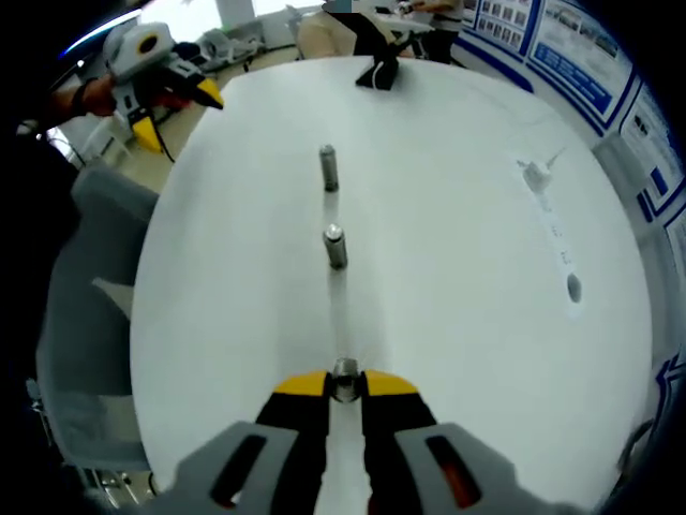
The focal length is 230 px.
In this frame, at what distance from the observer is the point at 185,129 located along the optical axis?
1.68m

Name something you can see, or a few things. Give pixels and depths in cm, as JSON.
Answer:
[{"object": "spring", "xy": [343, 376], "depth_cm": 11.2}]

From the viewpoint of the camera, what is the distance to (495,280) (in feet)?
0.64

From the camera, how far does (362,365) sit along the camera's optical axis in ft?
0.57

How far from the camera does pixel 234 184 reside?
0.25 meters

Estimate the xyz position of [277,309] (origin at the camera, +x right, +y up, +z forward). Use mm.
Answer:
(-62, -39, 193)

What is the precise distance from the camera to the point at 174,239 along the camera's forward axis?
0.734 feet

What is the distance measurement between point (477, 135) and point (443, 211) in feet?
0.66

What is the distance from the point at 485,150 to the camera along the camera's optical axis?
26.7cm

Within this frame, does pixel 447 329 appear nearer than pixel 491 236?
Yes

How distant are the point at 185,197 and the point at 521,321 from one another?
44.3cm

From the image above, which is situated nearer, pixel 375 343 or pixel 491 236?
pixel 375 343

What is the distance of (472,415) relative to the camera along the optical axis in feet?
0.49

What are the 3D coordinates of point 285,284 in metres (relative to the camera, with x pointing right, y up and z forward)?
(-0.056, -0.017, 0.201)

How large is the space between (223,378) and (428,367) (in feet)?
0.61

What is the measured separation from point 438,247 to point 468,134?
0.23 metres

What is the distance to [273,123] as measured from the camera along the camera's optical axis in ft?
0.97

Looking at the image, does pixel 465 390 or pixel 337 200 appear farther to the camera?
pixel 337 200
